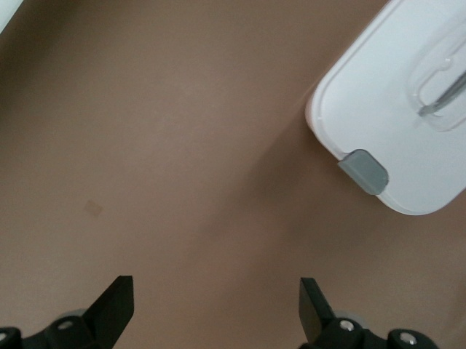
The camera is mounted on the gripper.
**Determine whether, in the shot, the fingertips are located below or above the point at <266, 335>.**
above

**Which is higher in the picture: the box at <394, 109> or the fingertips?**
the box at <394, 109>

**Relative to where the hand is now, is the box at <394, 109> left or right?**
right

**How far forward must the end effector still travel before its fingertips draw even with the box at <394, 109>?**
18.5 centimeters

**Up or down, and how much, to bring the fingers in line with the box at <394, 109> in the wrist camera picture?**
up by 12.9 centimeters

